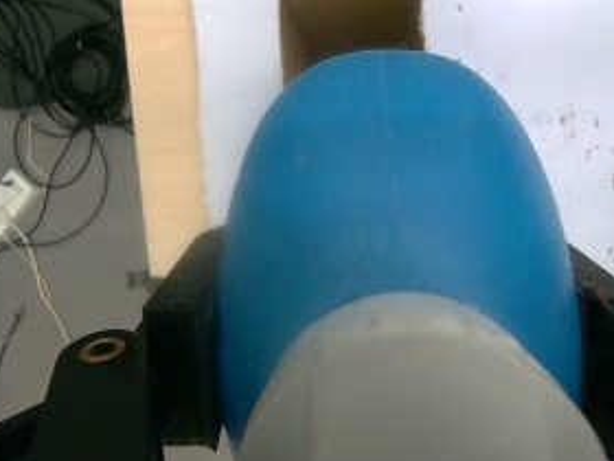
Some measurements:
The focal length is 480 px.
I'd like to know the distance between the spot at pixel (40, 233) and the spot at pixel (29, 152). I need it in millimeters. 233 millimeters
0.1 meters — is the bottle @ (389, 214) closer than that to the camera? yes
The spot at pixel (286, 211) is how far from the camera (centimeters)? 8 centimeters
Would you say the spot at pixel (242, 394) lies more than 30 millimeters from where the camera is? yes
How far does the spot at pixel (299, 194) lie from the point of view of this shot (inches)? 3 inches
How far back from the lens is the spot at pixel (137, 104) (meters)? 0.56 meters
